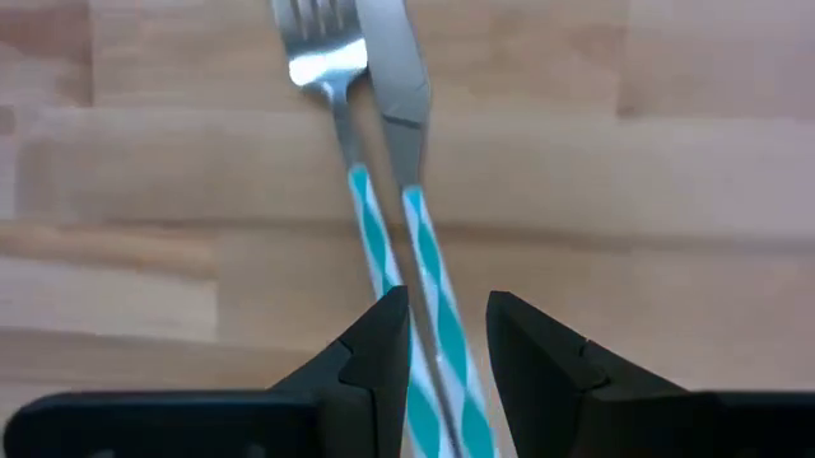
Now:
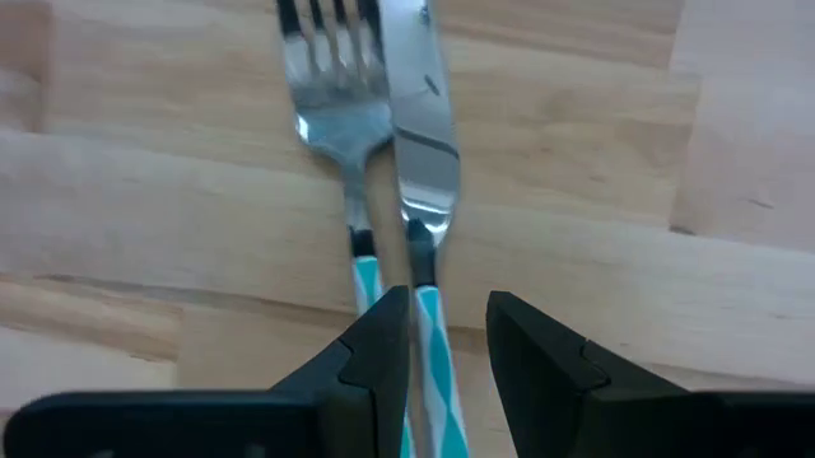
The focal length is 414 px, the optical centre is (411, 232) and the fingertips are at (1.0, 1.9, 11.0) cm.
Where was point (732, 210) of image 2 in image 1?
[670, 92]
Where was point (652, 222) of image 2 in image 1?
[600, 110]
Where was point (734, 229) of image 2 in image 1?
[673, 109]
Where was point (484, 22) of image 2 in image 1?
out of view
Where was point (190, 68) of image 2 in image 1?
[201, 32]
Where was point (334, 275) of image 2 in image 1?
[334, 191]
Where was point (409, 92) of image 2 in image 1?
[377, 29]
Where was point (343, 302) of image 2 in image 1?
[344, 212]
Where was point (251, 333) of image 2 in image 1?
[273, 250]
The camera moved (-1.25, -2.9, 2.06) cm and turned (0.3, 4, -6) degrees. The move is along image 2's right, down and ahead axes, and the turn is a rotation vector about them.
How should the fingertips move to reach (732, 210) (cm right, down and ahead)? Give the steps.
Same point in image 1: (670, 92)
Lens distortion: small
Without the rotation = (670, 92) rotated by (-0.3, -4, 6) degrees = (643, 125)
Parallax in x = 643 - 732 = -89 px
Pixels from centre = 643 - 411 = 232 px
Depth = (focal length · move right - pixels from centre · move ahead) / parallax = (414 · (-1.25) - 232 · 2.06) / (-89) = (-517.5 - 477.92) / (-89) = -995.42 / (-89) = 11.2 cm
Right of the camera = (x - centre x) · depth / focal length = (732 - 411) · 11.2 / 414 = 8.7 cm
Down from the camera = (y - centre y) · depth / focal length = (210 - 232) · 11.2 / 414 = -0.6 cm
Offset = (right, down, depth) - fingertips = (8.7, -0.6, 11.2) - (1.0, 1.9, 11.0) = (7.7, -2.5, 0.2) cm
Between the fingers? no
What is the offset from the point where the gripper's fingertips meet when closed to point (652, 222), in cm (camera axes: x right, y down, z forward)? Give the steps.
Same point in image 1: (600, 110)
Lens distortion: small
Without the rotation = (600, 110) rotated by (-0.3, -4, 6) degrees = (577, 134)
Parallax in y = 134 - 222 = -88 px
Pixels from centre = 134 - 232 = -98 px
Depth = (focal length · move down - pixels from centre · move ahead) / parallax = (414 · (-2.9) - (-98) · 2.06) / (-88) = (-1200.6 - (-201.88)) / (-88) = -998.72 / (-88) = 11.3 cm
Right of the camera = (x - centre x) · depth / focal length = (652 - 411) · 11.3 / 414 = 6.6 cm
Down from the camera = (y - centre y) · depth / focal length = (222 - 232) · 11.3 / 414 = -0.3 cm
Offset = (right, down, depth) - fingertips = (6.6, -0.3, 11.3) - (1.0, 1.9, 11.0) = (5.6, -2.2, 0.3) cm
Between the fingers? no
